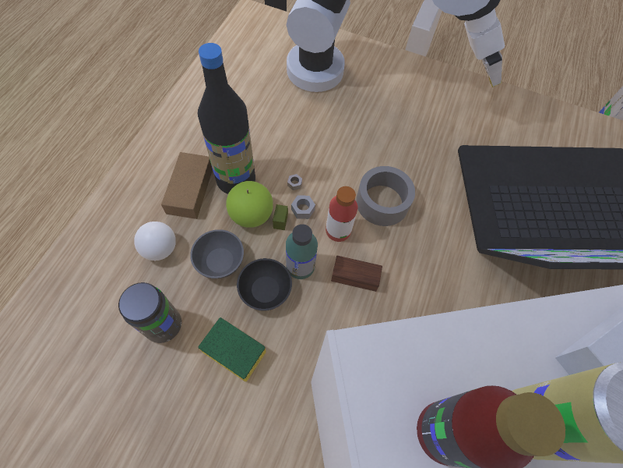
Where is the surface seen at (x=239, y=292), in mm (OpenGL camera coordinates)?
(-117, -94, -706)

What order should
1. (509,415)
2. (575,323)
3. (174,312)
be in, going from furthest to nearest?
(174,312), (575,323), (509,415)

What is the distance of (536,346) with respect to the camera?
1.262ft

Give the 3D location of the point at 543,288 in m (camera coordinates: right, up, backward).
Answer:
(0.410, -0.096, -0.767)

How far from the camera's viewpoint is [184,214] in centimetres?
78.6

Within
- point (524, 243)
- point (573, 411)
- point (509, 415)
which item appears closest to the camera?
point (509, 415)

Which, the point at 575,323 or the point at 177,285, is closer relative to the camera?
the point at 575,323

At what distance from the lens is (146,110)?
2.096 meters

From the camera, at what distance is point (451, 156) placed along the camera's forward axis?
88.6cm

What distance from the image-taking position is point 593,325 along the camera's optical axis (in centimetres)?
39.5

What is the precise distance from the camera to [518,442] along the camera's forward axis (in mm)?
217

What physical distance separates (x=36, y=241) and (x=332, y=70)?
1487 millimetres

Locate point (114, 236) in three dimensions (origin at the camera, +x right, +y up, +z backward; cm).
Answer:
(-35.1, -0.5, -77.5)

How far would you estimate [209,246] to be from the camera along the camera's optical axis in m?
0.763

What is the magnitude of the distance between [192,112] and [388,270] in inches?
20.42

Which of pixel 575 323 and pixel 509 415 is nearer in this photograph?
pixel 509 415

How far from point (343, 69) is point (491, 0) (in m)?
0.346

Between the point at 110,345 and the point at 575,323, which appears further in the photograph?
the point at 110,345

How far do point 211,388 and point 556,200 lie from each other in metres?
0.715

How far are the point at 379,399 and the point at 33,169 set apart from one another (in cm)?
206.7

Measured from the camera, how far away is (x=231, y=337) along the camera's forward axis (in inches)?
26.33

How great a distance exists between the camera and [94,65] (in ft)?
7.245

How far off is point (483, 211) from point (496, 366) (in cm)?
49.6
